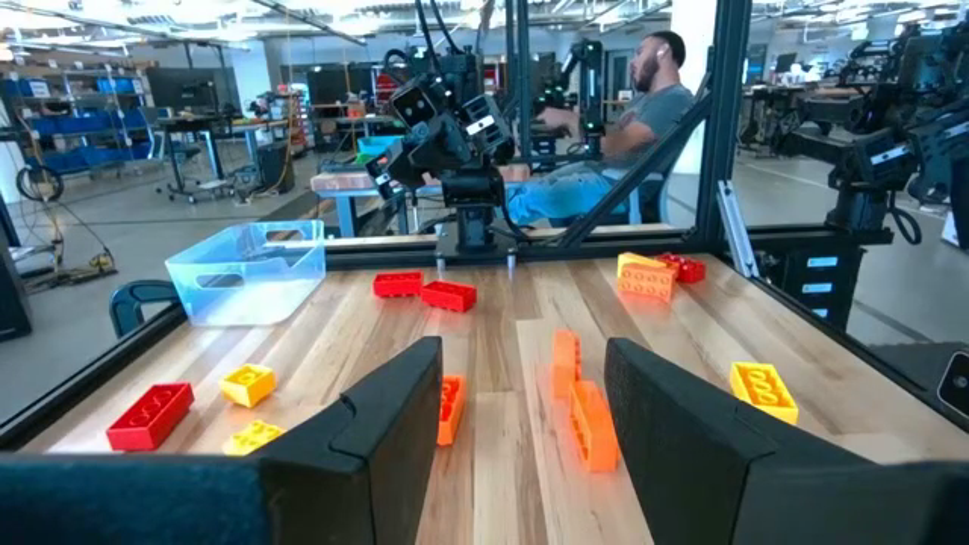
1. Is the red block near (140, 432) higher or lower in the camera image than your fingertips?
In the camera image, the red block near (140, 432) appears lower than the fingertips.
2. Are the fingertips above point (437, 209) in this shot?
No.
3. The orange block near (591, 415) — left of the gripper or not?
No.
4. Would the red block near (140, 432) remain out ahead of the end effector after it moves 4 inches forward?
Yes.
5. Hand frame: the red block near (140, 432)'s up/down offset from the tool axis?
That's 7 inches down, gripper frame.
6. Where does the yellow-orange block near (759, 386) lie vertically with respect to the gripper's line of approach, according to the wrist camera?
Looks like 6 inches down.
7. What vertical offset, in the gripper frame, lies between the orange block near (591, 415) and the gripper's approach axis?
The orange block near (591, 415) is 6 inches down.
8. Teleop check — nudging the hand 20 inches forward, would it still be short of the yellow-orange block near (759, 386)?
No.
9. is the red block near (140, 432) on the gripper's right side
No.
